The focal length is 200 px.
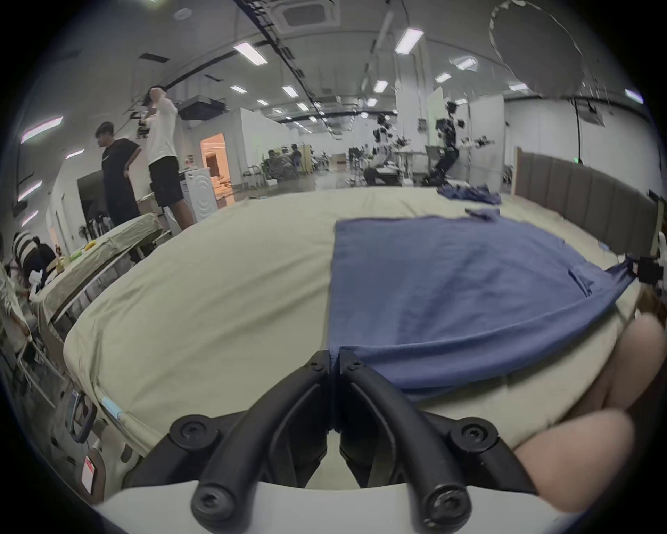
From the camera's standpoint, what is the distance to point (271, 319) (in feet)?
0.745

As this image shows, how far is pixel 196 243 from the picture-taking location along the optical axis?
0.518m

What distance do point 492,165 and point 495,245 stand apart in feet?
10.442

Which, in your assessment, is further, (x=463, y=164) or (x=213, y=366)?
(x=463, y=164)

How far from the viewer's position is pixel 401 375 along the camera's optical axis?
0.131 m

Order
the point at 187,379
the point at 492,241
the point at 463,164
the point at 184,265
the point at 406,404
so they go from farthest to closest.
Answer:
1. the point at 463,164
2. the point at 184,265
3. the point at 492,241
4. the point at 187,379
5. the point at 406,404

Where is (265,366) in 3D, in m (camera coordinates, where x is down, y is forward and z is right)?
(0.097, 0.171, -0.067)

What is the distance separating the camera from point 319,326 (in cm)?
21.3

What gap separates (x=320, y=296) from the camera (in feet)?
0.846

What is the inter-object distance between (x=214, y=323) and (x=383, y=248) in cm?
28.7

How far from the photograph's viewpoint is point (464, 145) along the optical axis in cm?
190.1

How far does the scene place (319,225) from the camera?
0.512 meters

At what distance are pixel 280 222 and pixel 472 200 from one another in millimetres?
830

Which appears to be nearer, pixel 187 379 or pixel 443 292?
pixel 187 379

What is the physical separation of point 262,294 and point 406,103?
22.839 ft

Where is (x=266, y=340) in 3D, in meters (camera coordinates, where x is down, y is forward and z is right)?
(0.080, 0.199, -0.073)

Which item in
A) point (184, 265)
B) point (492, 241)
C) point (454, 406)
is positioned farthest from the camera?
point (184, 265)

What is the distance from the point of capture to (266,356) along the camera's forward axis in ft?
0.597

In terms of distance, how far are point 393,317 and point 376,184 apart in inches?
167.11

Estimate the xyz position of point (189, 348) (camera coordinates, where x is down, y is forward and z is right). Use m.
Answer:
(0.098, 0.187, -0.177)

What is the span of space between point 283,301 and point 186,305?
0.560ft

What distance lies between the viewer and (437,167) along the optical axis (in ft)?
7.660
